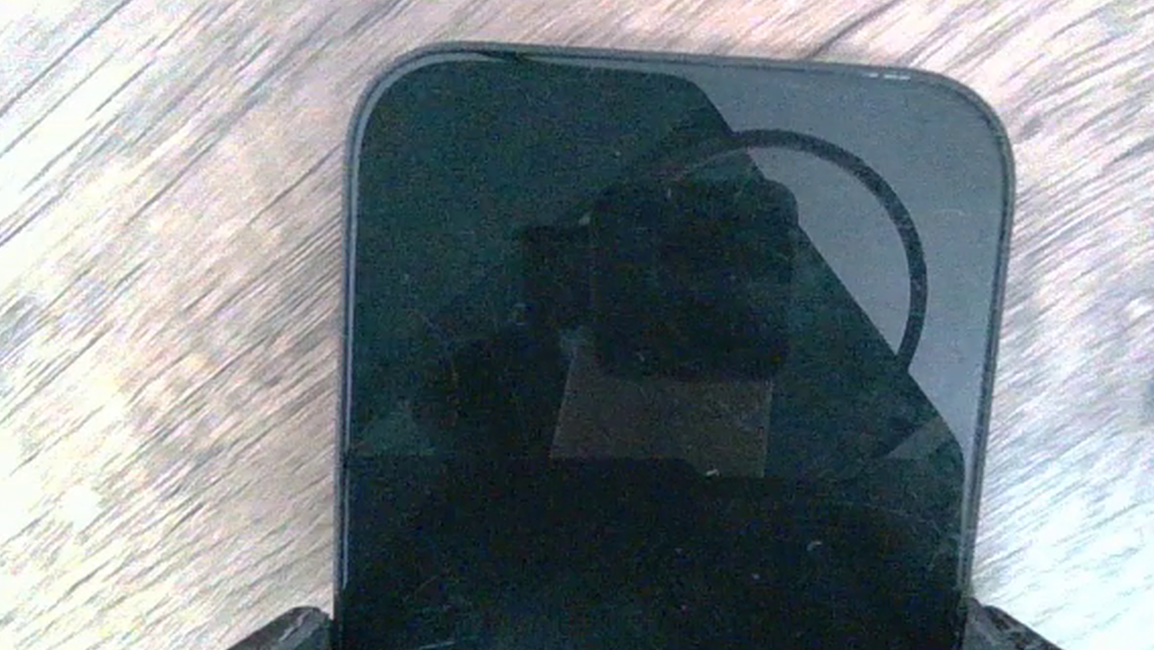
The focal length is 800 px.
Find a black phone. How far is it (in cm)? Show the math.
Location: (671, 305)
Opposite edges: (341, 449), (981, 467)
Apparent span = √((981 − 341)² + (467 − 449)²) = 640 px
Actual span ≈ 7.0 cm
Distance = focal length × actual span / apparent span = 800 × 7.0 / 640 = 8.8 cm
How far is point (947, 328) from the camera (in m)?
0.085
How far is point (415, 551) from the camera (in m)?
0.088
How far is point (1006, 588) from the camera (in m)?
0.095
